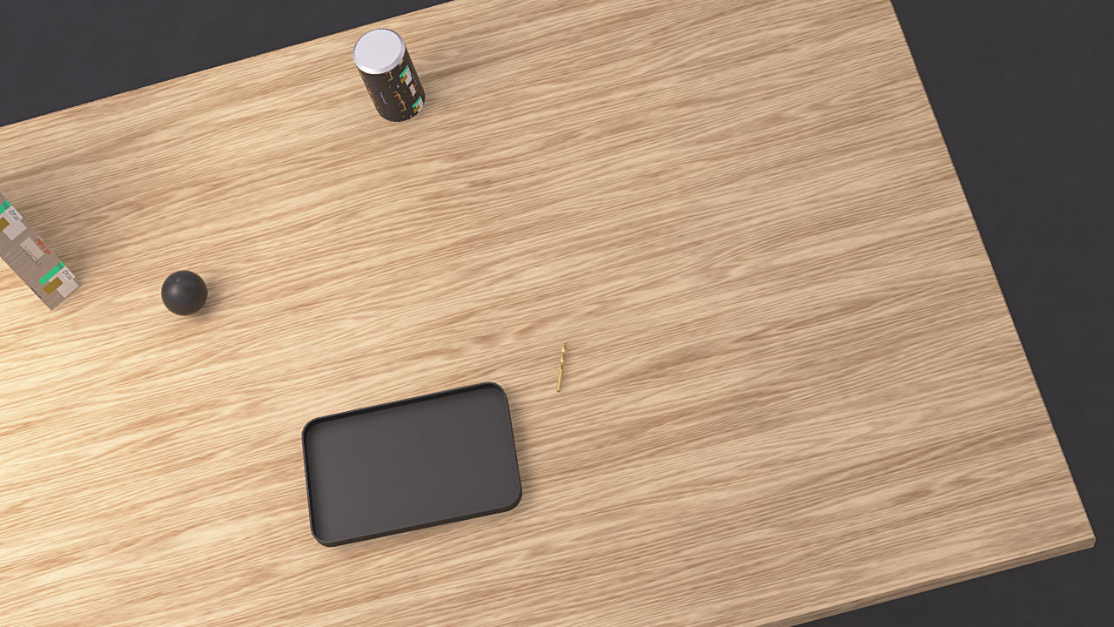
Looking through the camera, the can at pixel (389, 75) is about 2.20 meters away.
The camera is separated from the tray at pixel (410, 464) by 2.09 meters.
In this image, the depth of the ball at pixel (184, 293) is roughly 2.18 meters.
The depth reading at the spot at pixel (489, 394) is 2.11 meters.
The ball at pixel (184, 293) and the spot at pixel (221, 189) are 0.18 meters apart.
